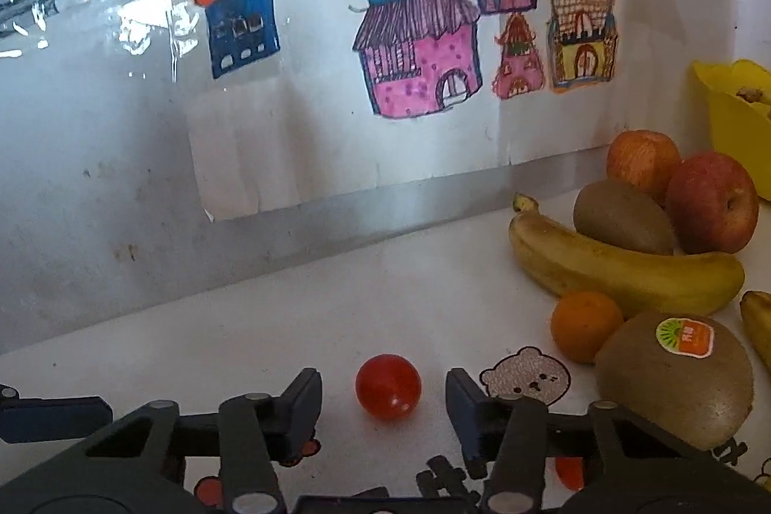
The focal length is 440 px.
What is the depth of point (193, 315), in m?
0.229
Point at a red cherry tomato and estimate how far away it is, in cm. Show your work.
Position in the image: (388, 385)
Opposite edges: (388, 354), (388, 423)
Span in the image = 423 - 354 = 69 px
Physical span ≈ 2.7 cm
Depth = focal length · physical span / span in the image = 440 · 2.7 / 69 = 17.2 cm
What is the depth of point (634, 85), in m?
0.310
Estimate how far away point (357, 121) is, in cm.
23.3
